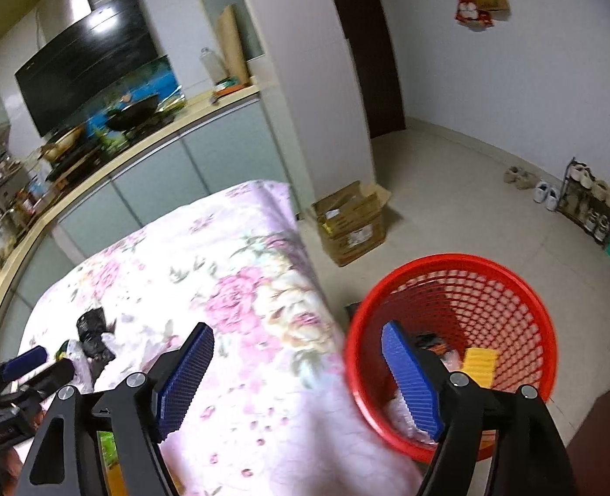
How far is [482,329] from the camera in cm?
27.2

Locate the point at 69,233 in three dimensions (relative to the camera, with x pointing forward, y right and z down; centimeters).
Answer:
(90.2, -111.0, -8.2)

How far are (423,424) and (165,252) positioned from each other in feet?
1.330

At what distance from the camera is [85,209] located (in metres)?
0.904

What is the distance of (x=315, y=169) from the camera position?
41.63 inches

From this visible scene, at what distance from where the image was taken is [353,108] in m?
0.963

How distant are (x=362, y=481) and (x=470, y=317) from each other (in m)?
0.241

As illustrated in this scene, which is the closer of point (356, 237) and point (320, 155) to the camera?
point (320, 155)

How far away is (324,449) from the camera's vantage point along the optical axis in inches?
5.76

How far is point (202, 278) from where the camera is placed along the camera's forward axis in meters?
0.311

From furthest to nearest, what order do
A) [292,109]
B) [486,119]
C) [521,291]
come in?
[486,119] → [292,109] → [521,291]

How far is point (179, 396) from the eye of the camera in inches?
2.88

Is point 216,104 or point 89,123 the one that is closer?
point 216,104

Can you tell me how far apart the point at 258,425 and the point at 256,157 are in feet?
3.861

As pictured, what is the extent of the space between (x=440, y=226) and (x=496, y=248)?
0.305 metres

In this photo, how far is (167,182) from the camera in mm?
1052

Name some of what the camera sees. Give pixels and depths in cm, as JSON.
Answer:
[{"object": "red basket", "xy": [518, 285], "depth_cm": 20.6}]

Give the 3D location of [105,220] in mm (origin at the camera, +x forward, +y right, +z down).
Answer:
(982, -911, -138)
